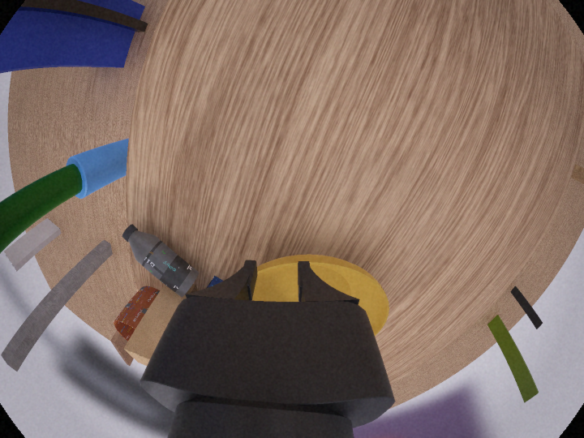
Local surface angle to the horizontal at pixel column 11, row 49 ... 90 deg
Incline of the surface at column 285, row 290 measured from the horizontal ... 0 deg
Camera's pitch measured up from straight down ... 27 deg
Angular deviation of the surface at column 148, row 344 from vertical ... 0 deg
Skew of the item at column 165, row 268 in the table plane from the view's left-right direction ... 44 deg
